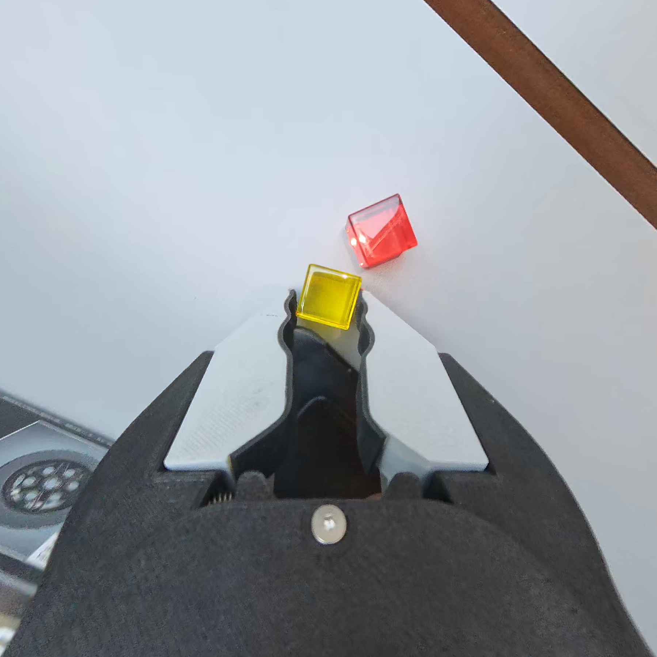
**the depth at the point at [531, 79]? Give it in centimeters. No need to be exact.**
approximately 14cm

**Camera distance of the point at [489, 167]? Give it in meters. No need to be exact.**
approximately 0.15m

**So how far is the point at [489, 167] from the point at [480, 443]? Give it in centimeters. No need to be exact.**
approximately 14cm

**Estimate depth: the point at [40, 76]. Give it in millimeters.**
approximately 139mm

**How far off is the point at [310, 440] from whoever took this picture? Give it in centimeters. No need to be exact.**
approximately 16cm

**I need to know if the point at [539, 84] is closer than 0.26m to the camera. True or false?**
true

